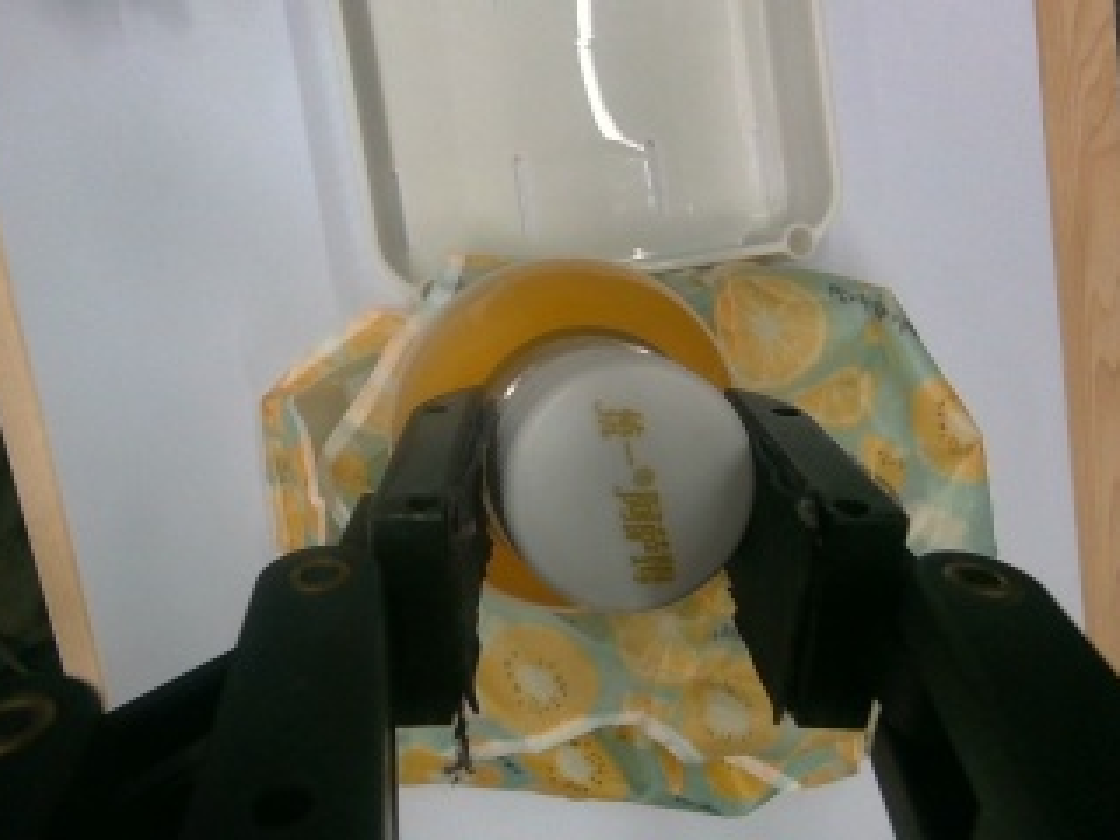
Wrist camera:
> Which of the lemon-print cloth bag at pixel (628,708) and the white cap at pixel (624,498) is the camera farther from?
The lemon-print cloth bag.
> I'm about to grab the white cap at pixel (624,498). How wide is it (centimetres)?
3.0 centimetres.
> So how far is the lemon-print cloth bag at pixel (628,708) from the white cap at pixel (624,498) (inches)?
9.1 inches.
